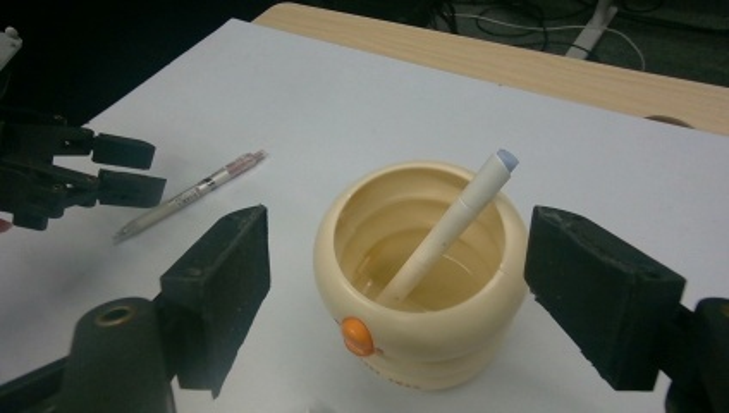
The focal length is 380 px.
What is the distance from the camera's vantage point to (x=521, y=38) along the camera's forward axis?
54.56 inches

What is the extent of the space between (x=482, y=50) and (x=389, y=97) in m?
0.147

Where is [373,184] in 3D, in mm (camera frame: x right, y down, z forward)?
(5, -11, 198)

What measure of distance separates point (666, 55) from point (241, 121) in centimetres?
147.6

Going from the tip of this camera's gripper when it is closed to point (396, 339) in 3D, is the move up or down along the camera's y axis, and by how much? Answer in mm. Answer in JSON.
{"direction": "down", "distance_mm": 47}

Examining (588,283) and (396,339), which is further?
(396,339)

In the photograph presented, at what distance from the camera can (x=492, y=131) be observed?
33.3cm

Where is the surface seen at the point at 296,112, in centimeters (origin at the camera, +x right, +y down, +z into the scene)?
(-7.1, -9.8, 39.3)

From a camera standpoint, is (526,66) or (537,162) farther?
(526,66)

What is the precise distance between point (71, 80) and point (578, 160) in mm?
682

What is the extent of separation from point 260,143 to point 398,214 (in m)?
0.205

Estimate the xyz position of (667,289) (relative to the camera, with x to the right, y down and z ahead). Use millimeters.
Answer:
(53, 15, 64)

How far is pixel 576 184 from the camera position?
0.286 metres

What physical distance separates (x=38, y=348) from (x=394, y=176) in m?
0.295

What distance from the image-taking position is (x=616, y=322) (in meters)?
0.070

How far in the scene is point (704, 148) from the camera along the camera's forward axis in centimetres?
28.7

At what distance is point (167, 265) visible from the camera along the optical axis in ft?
0.991

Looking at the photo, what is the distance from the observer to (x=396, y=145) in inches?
13.50

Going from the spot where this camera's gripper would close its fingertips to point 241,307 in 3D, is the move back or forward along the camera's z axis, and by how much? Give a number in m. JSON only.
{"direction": "back", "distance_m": 0.032}

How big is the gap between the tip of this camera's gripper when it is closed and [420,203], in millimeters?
108

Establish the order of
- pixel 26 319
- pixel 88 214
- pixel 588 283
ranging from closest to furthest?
1. pixel 588 283
2. pixel 26 319
3. pixel 88 214

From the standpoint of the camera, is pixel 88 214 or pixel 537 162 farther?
pixel 88 214

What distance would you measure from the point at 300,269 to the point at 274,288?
2.3 centimetres

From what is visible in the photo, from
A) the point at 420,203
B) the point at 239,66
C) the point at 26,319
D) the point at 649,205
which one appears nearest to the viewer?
the point at 420,203

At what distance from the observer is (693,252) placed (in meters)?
0.243

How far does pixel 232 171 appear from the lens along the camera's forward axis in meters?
0.345

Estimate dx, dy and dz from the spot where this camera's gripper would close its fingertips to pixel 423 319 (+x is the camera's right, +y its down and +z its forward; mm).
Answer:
(15, 38, 34)
